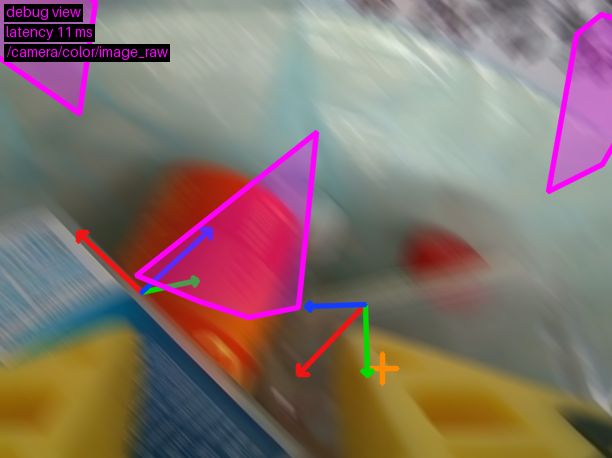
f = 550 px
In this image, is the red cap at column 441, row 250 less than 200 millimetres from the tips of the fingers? Yes
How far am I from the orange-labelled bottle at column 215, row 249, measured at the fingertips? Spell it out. Seventy-eight millimetres
